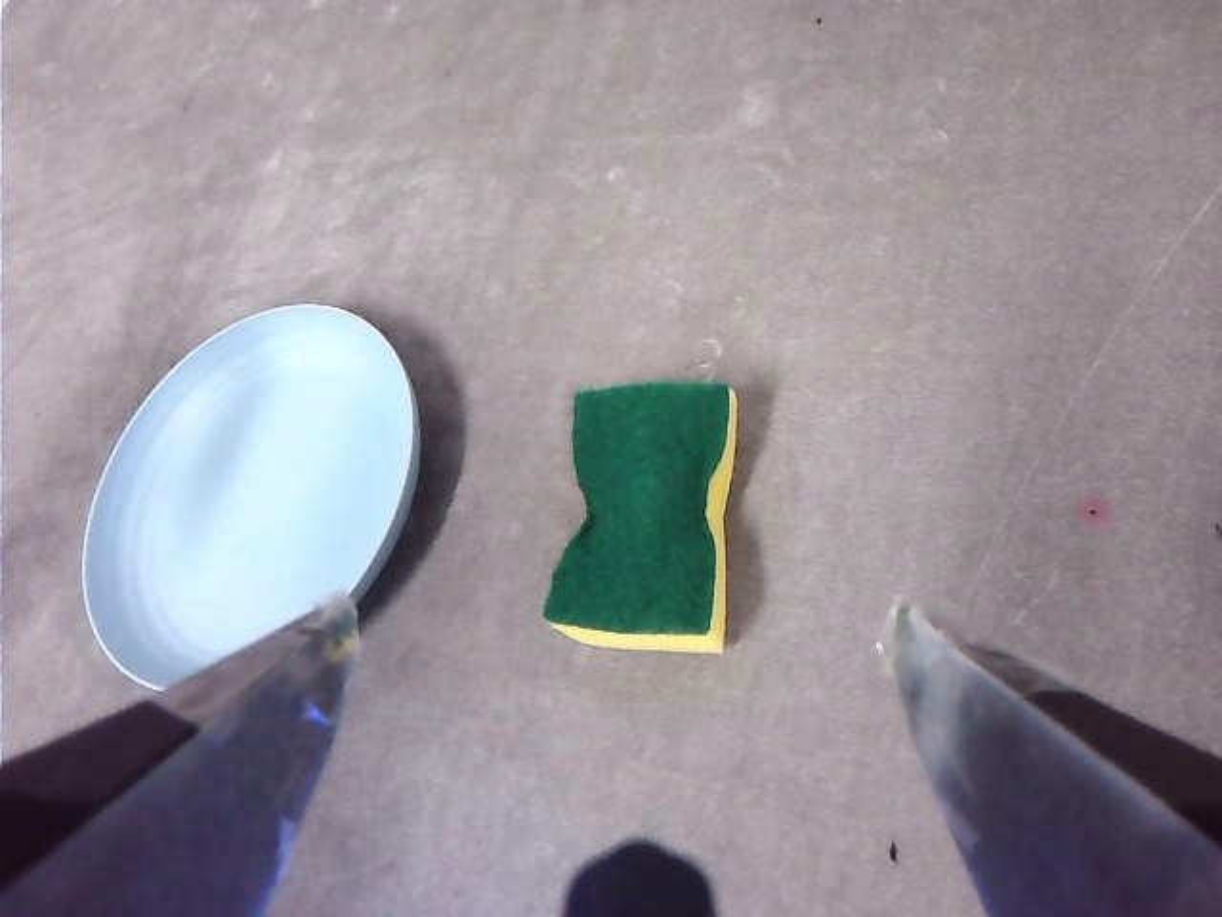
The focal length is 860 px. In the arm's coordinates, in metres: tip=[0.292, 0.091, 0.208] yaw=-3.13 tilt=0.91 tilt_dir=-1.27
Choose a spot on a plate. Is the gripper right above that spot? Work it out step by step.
Plate: pixel (249, 488)
Where the gripper would land: (817, 786)
Offset right in the picture ≈ -0.272 m
Offset up in the picture ≈ 0.151 m
Picture right, in the arm's axes = (cos(yaw), sin(yaw)) = (cos(-3.13), sin(-3.13)) = (-1.000, -0.012)
Picture up, in the arm's axes = (-sin(yaw), cos(yaw)) = (0.012, -1.000)
Move = offset right · picture right + offset up · picture up = -0.272 · (-1.000, -0.012) + 0.151 · (0.012, -1.000) = (0.274, -0.148) m
Target = tip + move = (0.292, 0.091) + (0.274, -0.148) = (0.566, -0.057) m
Length of the move = √(0.274² + (-0.148)²) = 0.311 m
Lined up (within 0.02 m)? 0.311 ≥ 0.02, so no
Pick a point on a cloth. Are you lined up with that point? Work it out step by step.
Cloth: pixel (642, 516)
Where the gripper would land: (817, 786)
Offset right in the picture ≈ -0.051 m
Offset up in the picture ≈ 0.092 m
Picture right, in the arm's axes = (cos(yaw), sin(yaw)) = (cos(-3.13), sin(-3.13)) = (-1.000, -0.012)
Picture up, in the arm's axes = (-sin(yaw), cos(yaw)) = (0.012, -1.000)
Move = offset right · picture right + offset up · picture up = -0.051 · (-1.000, -0.012) + 0.092 · (0.012, -1.000) = (0.052, -0.091) m
Target = tip + move = (0.292, 0.091) + (0.052, -0.091) = (0.344, 0.000) m
Length of the move = √(0.052² + (-0.091)²) = 0.105 m
Lined up (within 0.02 m)? 0.105 ≥ 0.02, so no
